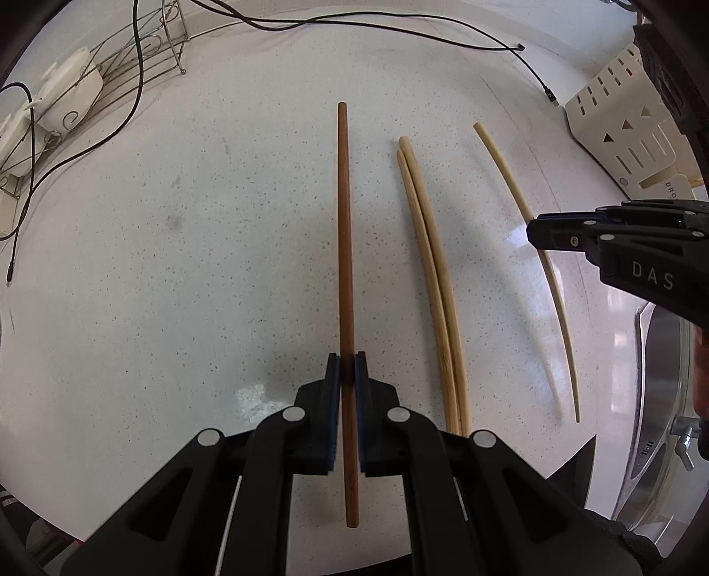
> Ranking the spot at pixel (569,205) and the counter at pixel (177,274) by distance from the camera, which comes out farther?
the spot at pixel (569,205)
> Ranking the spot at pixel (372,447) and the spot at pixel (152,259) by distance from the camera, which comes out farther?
the spot at pixel (152,259)
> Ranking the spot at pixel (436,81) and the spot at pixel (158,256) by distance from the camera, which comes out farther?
the spot at pixel (436,81)
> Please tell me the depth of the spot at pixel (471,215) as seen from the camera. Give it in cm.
16.9cm
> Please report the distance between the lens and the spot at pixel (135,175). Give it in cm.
14.8cm
